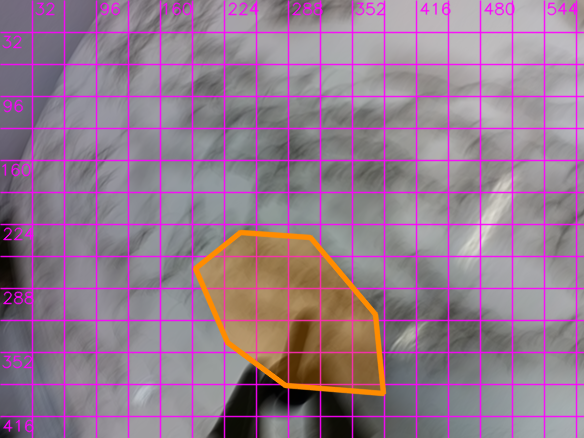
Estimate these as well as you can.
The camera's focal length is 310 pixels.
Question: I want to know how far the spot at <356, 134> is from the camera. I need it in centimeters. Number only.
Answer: 12.6

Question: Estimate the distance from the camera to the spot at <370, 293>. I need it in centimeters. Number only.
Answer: 10.9

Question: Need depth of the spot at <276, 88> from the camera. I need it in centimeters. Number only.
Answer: 15.4

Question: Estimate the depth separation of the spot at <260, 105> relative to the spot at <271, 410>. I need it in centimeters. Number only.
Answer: 4.0

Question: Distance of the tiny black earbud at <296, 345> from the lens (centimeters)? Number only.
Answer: 9.4

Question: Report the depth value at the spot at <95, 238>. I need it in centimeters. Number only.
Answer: 21.6

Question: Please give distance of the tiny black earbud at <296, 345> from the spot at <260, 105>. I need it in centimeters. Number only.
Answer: 11.8

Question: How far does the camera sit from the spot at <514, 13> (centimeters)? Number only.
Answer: 9.7

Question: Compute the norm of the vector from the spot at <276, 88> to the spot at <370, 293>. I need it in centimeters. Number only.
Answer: 11.0

